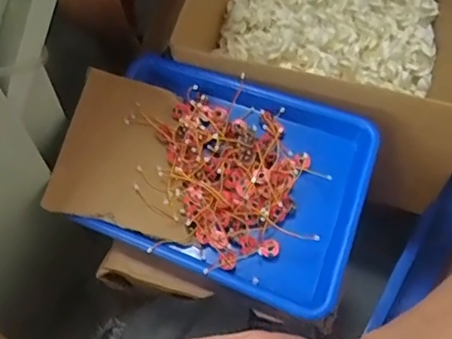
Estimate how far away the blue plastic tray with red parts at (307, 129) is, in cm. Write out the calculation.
Opposite edges: (72, 218), (331, 315)
Real size: about 33.5 cm
Apparent size = sqrt((331 - 72)^2 + (315 - 218)^2) = 277 px
Focal length: about 530 px
Depth = focal length * real size / apparent size = 530 * 33.5 / 277 = 64.1 cm
